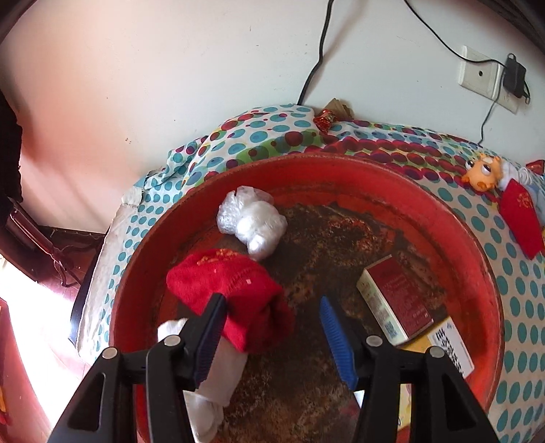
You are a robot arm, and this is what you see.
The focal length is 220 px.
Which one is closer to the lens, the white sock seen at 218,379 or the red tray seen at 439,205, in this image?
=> The white sock is in front.
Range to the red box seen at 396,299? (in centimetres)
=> About 12.8 centimetres.
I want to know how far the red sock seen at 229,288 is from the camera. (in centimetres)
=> Somewhere near 11.8 centimetres.
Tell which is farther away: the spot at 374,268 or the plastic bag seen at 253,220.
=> The plastic bag seen at 253,220 is the farther one.
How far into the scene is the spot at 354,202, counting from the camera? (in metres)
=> The depth is 0.224 metres.
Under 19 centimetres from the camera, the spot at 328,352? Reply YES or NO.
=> YES
